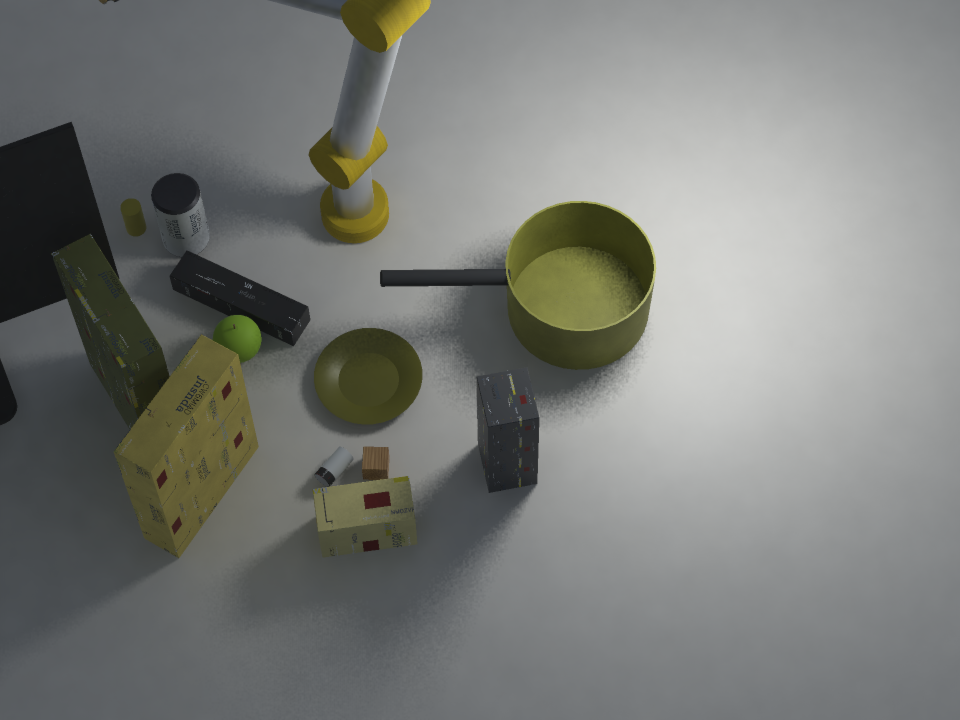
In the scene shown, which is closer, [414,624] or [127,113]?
[414,624]

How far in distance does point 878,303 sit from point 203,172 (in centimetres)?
96.3

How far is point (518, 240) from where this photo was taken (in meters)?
3.028

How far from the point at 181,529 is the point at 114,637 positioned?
0.161 m

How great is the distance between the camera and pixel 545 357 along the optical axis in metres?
3.037

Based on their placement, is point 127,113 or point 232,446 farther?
point 127,113

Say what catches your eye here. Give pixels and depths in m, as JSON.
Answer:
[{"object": "battery", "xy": [334, 466], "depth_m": 2.952}, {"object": "box", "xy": [111, 329], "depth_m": 2.739}]

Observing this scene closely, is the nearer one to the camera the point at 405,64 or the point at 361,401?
the point at 361,401

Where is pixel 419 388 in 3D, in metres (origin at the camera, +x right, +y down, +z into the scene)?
(-0.081, 0.038, 3.014)

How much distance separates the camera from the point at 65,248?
279.3 cm

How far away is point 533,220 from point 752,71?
0.464 m

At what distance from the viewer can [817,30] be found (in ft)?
10.828

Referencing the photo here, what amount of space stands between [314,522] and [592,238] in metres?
0.556

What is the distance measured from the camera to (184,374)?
2747 mm

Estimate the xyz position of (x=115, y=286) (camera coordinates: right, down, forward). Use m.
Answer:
(-0.448, -0.090, 2.767)

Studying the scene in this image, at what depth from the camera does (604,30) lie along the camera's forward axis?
3304 millimetres

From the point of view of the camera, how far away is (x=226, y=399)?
2798 mm

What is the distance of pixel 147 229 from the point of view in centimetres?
315.2
